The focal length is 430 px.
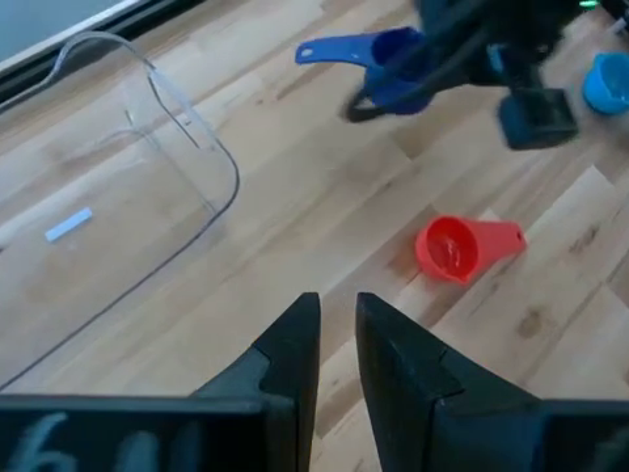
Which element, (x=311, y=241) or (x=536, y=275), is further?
(x=536, y=275)

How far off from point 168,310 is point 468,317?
27.7 cm

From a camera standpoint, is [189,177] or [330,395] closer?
[330,395]

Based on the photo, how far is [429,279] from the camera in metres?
0.412

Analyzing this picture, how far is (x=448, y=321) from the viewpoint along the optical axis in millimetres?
404

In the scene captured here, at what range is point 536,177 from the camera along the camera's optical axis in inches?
18.52

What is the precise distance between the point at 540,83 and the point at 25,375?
430 millimetres

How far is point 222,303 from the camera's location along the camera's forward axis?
369 millimetres

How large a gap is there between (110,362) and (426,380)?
0.340 meters

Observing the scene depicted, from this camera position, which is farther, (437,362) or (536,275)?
(536,275)

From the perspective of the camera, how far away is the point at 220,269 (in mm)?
377

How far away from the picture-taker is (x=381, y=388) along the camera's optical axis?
0.273 feet

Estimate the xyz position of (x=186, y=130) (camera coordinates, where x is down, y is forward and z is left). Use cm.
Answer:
(-10.2, 40.9, 12.4)

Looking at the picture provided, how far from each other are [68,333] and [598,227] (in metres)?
0.534

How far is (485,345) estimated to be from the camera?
0.404 m

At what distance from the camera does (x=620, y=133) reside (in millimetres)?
512

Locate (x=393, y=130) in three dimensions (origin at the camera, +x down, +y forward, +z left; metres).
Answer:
(-0.112, 0.453, -0.084)

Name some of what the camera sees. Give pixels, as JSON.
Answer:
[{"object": "clear basket", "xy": [54, 224]}]
